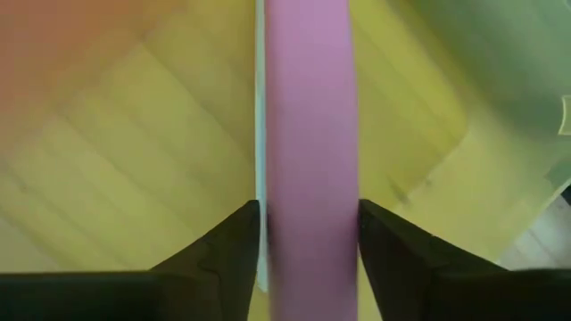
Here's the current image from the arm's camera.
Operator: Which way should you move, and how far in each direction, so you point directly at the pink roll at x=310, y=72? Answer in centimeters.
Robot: Left by 0.2 centimeters, up by 5.0 centimeters
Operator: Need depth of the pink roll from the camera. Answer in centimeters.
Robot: 9.5 centimeters
